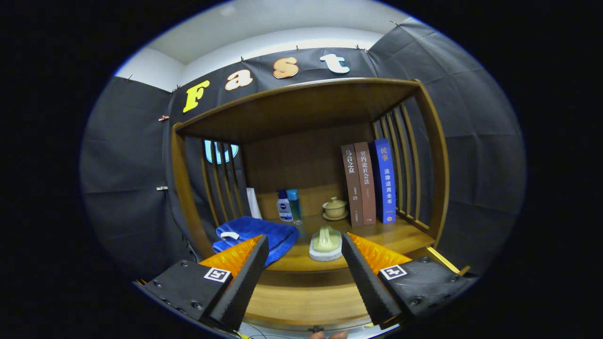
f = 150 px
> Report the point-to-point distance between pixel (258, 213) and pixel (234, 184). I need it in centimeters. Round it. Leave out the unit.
15
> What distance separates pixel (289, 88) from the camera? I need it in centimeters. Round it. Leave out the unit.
22
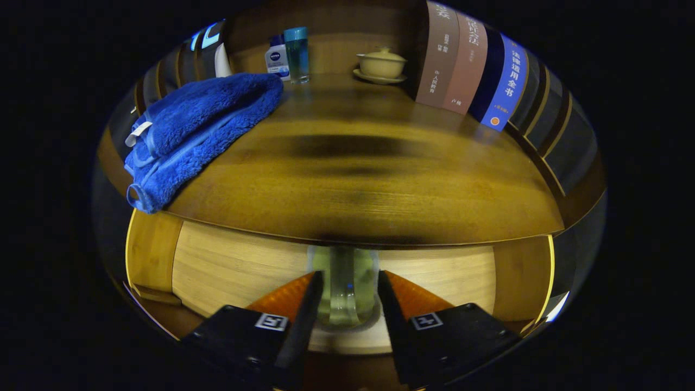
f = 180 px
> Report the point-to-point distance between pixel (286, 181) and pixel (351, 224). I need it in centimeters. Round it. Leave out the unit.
5
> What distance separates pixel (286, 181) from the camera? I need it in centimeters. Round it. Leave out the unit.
10
